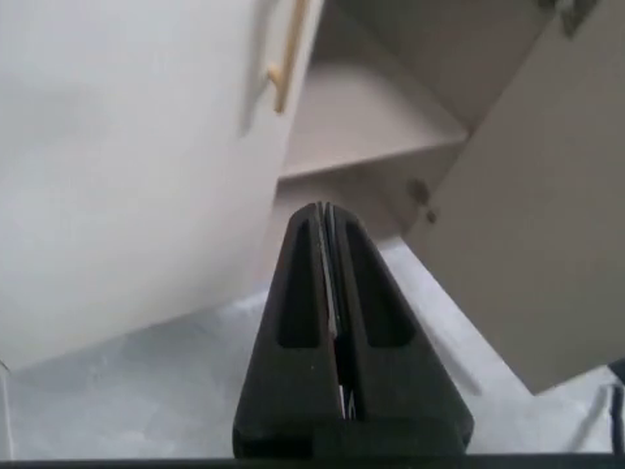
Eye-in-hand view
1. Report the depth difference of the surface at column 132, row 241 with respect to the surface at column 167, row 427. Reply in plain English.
About -23.2 cm.
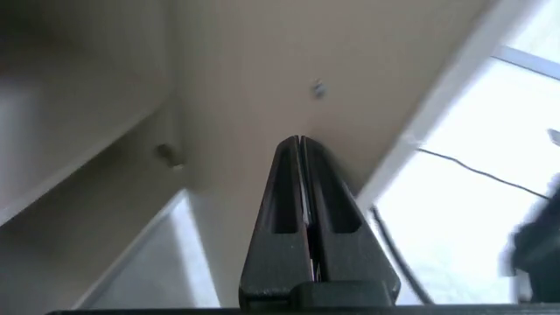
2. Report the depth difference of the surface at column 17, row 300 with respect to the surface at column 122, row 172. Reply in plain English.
About -17.8 cm.
